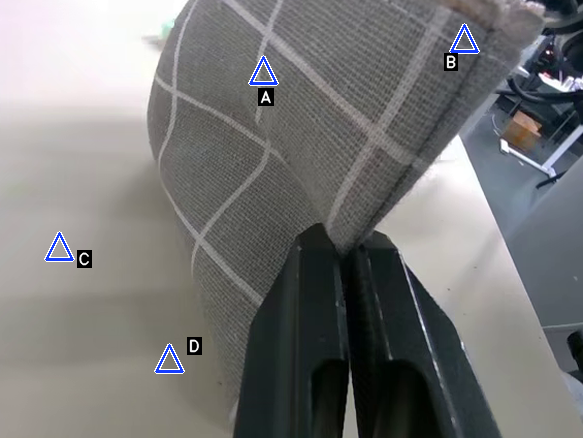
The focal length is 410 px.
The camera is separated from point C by 14.3cm.
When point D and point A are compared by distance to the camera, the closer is point A.
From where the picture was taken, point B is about 6.2cm away.
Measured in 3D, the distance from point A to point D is 9.0cm.
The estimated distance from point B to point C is 14.0cm.
